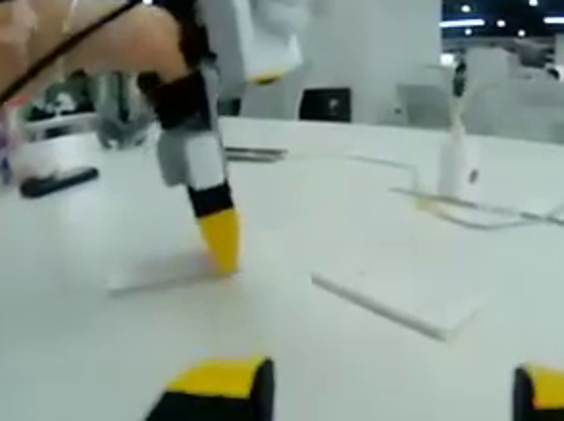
The depth of the spot at pixel (x=285, y=310) is 24.2 cm.
Relative to the camera, the spot at pixel (x=179, y=143) sits at a depth of 27.1 cm.
The image puts the spot at pixel (x=480, y=14) at a depth of 450.5 cm.
The depth of the spot at pixel (x=172, y=214) is 43.8 cm.
For the spot at pixel (x=376, y=45) versus the spot at pixel (x=366, y=264), the deeper object is the spot at pixel (x=376, y=45).
Along the camera's viewing axis, the spot at pixel (x=399, y=10) is 316.5 cm out.
The direct distance between the spot at pixel (x=376, y=45) and the spot at pixel (x=480, y=14) works out to 262.5 cm.
